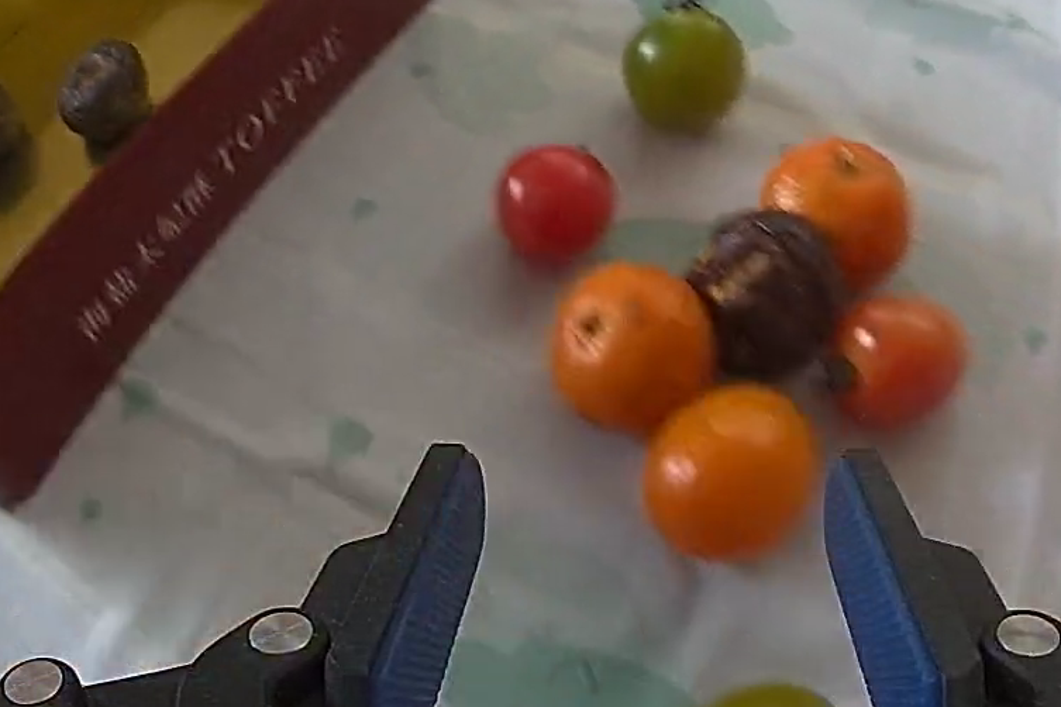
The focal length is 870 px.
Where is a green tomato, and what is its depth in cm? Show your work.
Pixel: (688, 59)
Endpoints: (639, 113), (729, 24)
Apparent size = √((729 − 639)² + (113 − 24)²) = 127 px
True size ≈ 3.7 cm
Distance = focal length × true size / apparent size = 870 × 3.7 / 127 = 25.3 cm
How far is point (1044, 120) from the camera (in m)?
0.272
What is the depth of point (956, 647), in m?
0.072
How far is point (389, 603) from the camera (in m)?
0.079
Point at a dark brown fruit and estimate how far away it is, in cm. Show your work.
Pixel: (767, 275)
Endpoints: (741, 214), (798, 367)
Apparent size = √((798 − 741)² + (367 − 214)²) = 163 px
True size ≈ 3.8 cm
Distance = focal length × true size / apparent size = 870 × 3.8 / 163 = 20.3 cm
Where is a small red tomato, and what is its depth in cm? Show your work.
Pixel: (555, 193)
Endpoints: (496, 205), (615, 205)
Apparent size = 615 − 496 = 119 px
True size ≈ 3.0 cm
Distance = focal length × true size / apparent size = 870 × 3.0 / 119 = 21.9 cm
